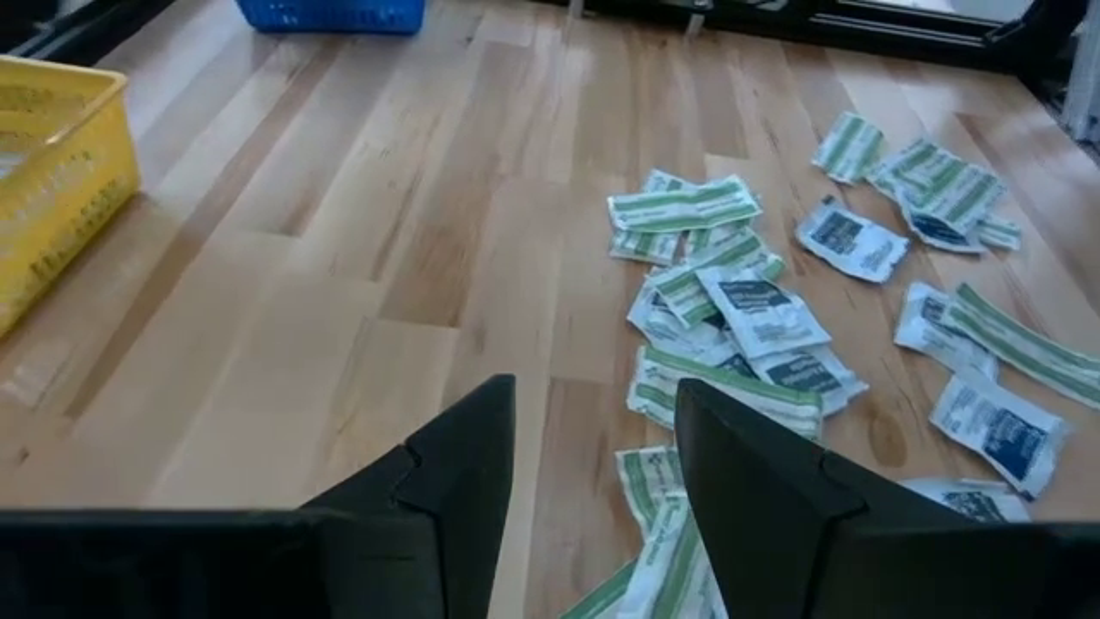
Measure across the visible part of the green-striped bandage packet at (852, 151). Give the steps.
Actual size ≈ 3.6 cm
Edge pixels: (829, 135), (871, 164)
Size in pixels = √((871 - 829)² + (164 - 135)²) = 51 px
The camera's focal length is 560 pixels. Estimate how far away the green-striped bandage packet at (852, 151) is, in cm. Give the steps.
Distance from the camera = focal length × actual size / size in pixels = 560 × 3.6 / 51 = 39.5 cm
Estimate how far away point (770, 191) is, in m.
0.357
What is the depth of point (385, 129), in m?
0.355
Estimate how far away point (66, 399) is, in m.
0.217
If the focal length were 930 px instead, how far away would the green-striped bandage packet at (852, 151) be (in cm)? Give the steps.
Distance from the camera = focal length × actual size / size in pixels = 930 × 3.6 / 51 = 65.6 cm
